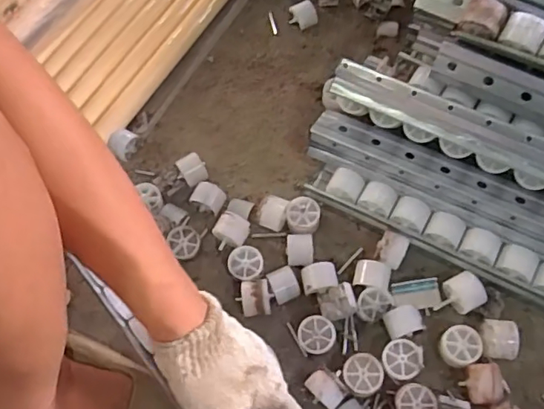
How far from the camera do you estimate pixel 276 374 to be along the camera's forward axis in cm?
42.2

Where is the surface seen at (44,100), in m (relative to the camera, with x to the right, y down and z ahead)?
(-0.134, -0.061, 0.316)

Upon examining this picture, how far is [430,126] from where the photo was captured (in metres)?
0.50

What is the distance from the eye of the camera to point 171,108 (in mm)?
654

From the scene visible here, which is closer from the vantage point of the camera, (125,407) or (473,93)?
(125,407)

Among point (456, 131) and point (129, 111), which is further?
point (129, 111)

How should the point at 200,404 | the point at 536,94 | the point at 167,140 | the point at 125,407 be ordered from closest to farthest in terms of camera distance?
the point at 200,404, the point at 125,407, the point at 536,94, the point at 167,140

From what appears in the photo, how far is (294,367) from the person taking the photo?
1.690ft

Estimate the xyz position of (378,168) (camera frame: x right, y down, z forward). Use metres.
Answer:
(0.106, -0.036, 0.537)

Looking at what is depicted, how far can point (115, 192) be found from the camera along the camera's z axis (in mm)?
349

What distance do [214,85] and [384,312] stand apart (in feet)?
1.13

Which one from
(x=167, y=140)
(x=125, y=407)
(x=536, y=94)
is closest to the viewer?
(x=125, y=407)

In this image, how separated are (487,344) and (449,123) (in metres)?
0.20

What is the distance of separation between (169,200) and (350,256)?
207 mm

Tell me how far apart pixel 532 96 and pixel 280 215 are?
10.31 inches

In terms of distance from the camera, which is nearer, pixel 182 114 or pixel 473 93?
pixel 473 93

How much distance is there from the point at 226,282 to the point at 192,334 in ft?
0.62

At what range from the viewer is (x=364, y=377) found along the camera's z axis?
0.48m

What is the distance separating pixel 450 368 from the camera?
50.3cm

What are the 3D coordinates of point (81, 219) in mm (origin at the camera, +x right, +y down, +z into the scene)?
(-121, 10, 342)

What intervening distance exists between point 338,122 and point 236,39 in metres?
0.23

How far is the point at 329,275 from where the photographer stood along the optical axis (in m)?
0.53

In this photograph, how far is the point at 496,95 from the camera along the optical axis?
508mm
